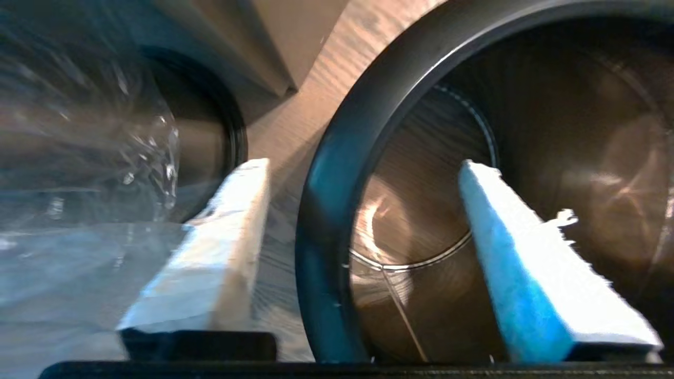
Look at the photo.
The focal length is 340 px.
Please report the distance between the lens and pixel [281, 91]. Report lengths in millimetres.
391 mm
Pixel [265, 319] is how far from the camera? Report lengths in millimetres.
456 mm
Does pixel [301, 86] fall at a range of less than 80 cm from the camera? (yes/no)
Yes
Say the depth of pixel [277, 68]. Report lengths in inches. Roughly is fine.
12 in
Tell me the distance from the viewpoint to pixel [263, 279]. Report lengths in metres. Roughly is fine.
0.45 m
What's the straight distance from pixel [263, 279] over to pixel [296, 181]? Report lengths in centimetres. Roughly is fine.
14 cm
